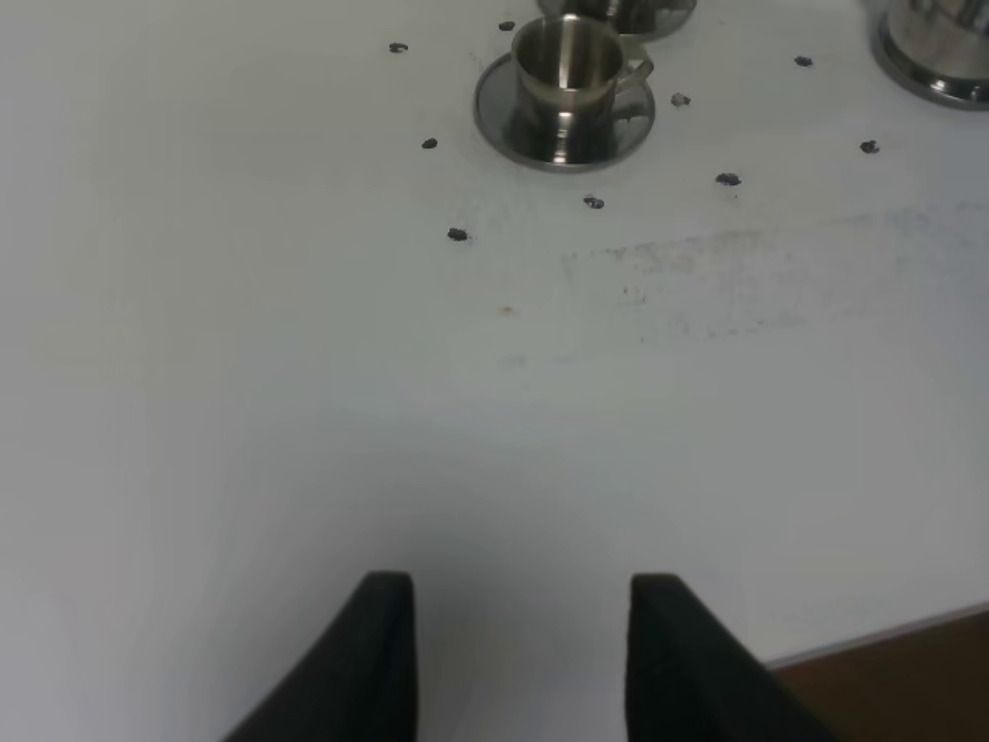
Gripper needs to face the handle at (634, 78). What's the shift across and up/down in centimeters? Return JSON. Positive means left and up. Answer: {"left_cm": -6.6, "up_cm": 2.7}
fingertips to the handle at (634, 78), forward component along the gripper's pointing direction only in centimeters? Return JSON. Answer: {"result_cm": 39.8}
